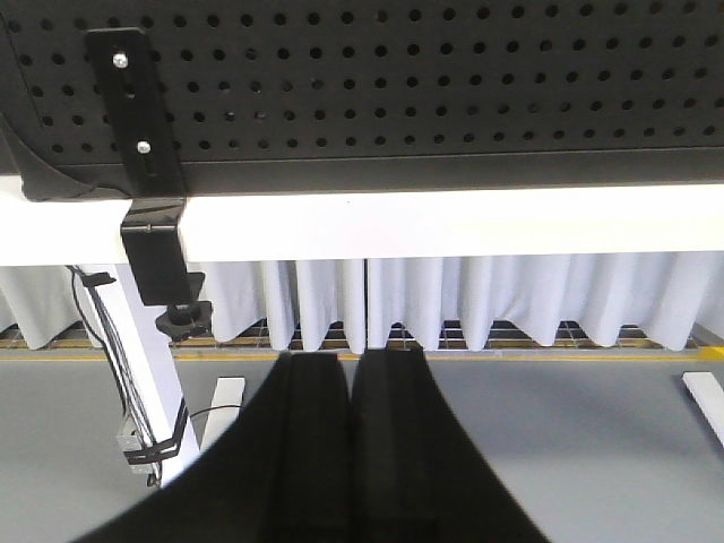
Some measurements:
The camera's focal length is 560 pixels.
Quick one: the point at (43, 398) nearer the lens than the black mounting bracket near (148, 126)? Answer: no
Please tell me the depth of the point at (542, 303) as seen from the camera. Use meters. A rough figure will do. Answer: Approximately 1.30 m.
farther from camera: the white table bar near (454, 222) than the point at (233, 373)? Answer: no
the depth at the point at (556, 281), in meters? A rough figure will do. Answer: I'd estimate 1.26 m.
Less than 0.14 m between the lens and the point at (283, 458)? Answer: yes
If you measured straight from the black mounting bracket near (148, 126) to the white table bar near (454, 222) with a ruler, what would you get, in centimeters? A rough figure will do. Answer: Roughly 17 cm.
